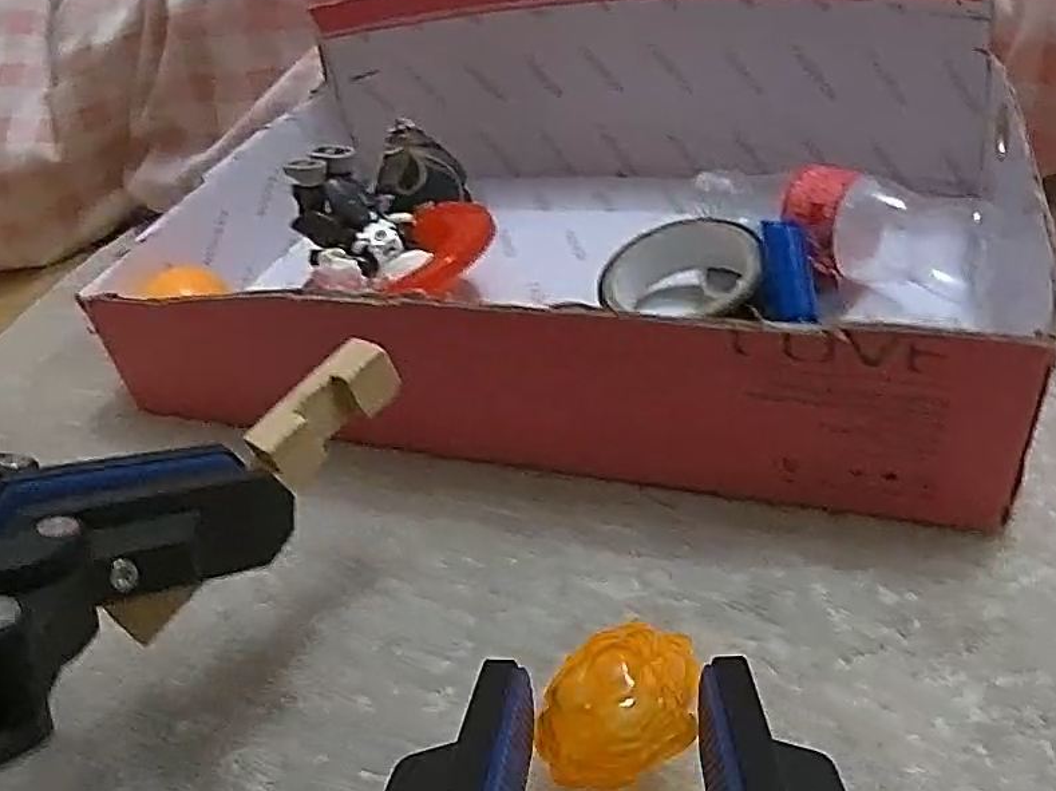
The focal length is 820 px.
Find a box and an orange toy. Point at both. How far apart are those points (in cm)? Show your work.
Box: at (621, 71), depth ≈ 28.7 cm
Orange toy: at (621, 699), depth ≈ 11.2 cm
Difference in the image plane ≈ 18.4 cm
Depth difference = 28.7 − 11.2 = 17.5 cm
Straight-line distance = √(difference in the image plane² + depth difference²) = √(18.4² + 17.5²) = 25.4 cm
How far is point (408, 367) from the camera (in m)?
0.19
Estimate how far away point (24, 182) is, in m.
0.36
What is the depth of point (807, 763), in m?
0.09
